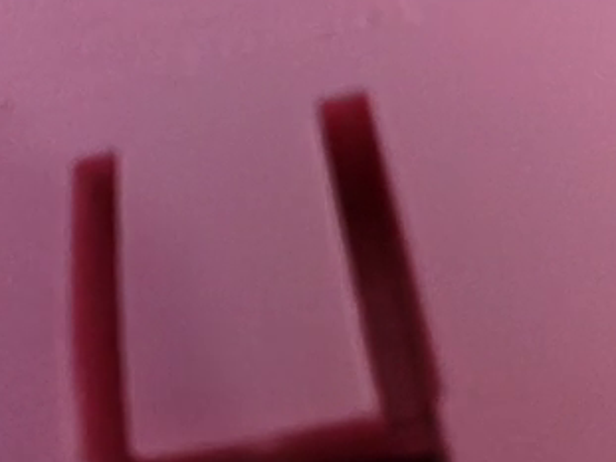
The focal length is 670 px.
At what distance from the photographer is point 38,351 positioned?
0.046m

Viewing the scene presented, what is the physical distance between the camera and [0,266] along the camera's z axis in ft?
0.159

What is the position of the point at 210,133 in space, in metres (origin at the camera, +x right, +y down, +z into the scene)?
(-0.007, -0.007, 0.050)

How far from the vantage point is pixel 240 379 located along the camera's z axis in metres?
0.043

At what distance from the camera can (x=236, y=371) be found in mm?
43

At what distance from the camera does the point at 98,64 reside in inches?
2.14

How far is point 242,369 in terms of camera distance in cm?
4.3

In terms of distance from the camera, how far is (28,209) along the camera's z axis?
0.050 m

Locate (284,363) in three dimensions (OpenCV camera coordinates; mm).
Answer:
(-2, 8, 43)

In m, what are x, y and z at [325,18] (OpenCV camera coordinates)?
(0.001, -0.017, 0.053)

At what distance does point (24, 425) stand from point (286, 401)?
19 mm

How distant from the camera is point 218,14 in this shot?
0.179 ft

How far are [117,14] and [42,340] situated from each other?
0.029 meters

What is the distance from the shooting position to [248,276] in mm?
45
